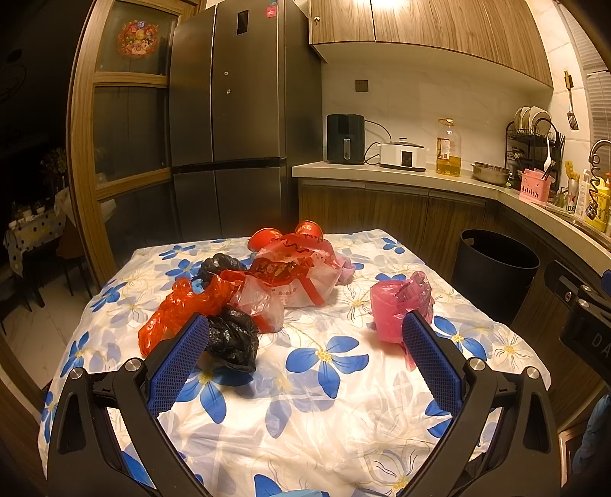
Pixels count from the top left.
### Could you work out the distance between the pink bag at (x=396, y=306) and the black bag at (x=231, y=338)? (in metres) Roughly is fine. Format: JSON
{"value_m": 0.20}

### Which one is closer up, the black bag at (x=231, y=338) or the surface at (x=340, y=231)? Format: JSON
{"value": "black bag at (x=231, y=338)"}

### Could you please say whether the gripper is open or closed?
The gripper is open.

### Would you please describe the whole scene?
A kitchen is seen from behind a two-jawed gripper, with a table in front holding several crumpled plastic bags. Behind it are a tall dark refrigerator, wooden cabinets, and a counter with small appliances, a bottle of yellow liquid and a dish rack.

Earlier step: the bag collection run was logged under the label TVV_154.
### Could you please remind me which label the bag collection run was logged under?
TVV_154

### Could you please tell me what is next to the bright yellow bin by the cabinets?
The bin is black, not yellow.

